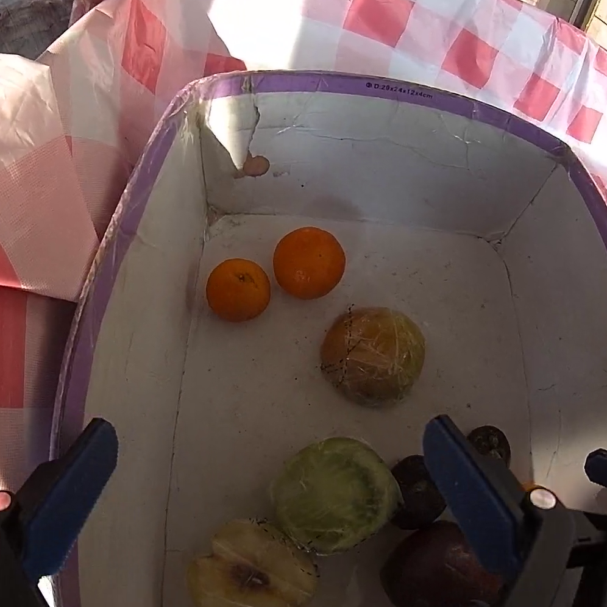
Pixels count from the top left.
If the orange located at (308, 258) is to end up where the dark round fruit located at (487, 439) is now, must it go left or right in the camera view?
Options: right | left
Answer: right
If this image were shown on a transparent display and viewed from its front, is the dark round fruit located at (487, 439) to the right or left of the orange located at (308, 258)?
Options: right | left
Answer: right
